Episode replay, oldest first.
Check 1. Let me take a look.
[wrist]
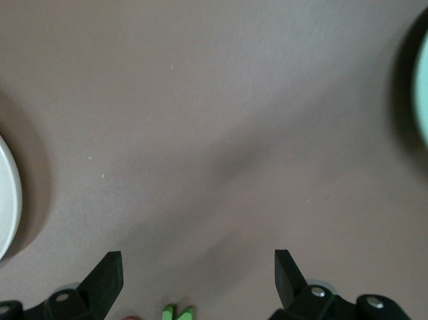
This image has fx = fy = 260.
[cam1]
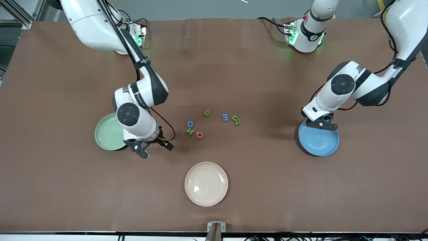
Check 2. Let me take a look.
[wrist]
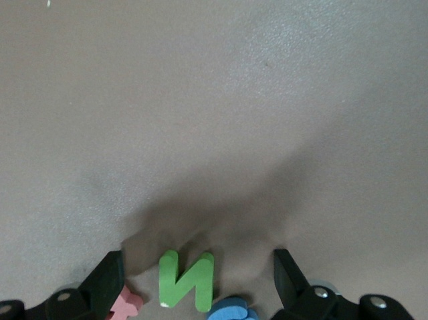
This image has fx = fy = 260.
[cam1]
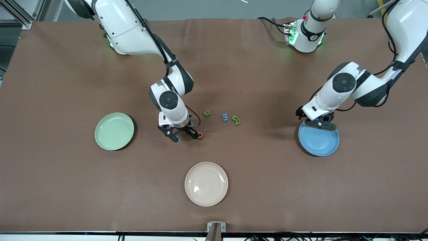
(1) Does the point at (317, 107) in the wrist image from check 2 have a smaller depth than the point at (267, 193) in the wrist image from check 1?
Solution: yep
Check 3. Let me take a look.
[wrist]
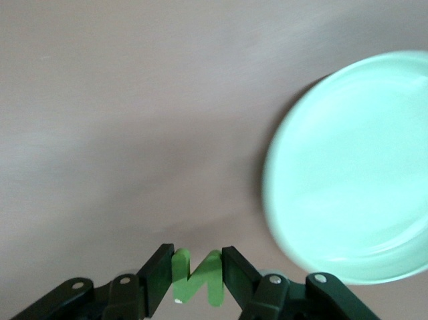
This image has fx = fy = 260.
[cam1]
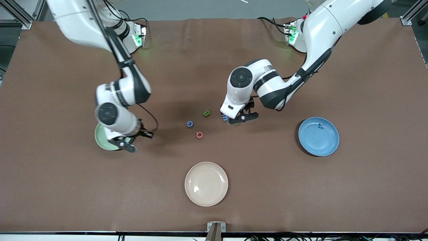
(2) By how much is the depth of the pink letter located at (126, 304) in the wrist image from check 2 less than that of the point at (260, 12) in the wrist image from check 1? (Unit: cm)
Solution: 7.3 centimetres
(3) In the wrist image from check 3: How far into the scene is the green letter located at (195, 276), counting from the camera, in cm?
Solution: 14.6 centimetres
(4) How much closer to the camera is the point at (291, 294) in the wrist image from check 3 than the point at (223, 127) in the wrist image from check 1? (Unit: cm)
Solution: 13.3 centimetres
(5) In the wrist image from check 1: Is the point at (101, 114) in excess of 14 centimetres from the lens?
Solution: yep
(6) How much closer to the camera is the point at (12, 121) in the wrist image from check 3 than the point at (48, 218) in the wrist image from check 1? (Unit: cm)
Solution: 4.3 centimetres
